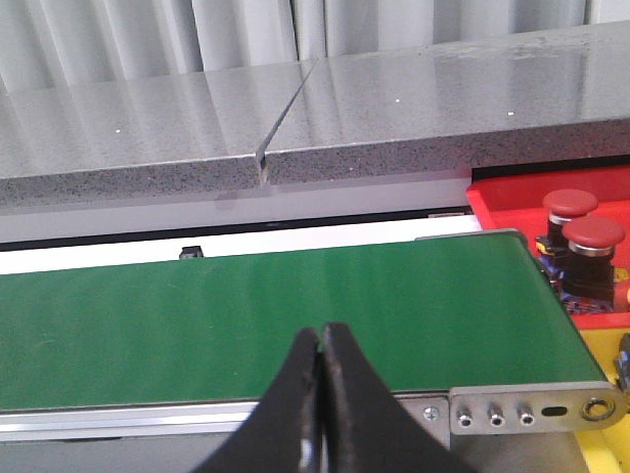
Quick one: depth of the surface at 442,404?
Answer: Roughly 24.2cm
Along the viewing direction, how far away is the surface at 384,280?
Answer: Roughly 33.2cm
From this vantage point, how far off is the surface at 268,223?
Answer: Roughly 58.2cm
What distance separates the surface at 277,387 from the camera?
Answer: Roughly 8.7cm
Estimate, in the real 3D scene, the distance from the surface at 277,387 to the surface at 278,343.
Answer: Roughly 20.8cm
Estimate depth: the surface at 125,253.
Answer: Roughly 57.8cm
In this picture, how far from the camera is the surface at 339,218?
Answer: Roughly 56.7cm
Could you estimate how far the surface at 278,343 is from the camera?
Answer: Roughly 29.1cm
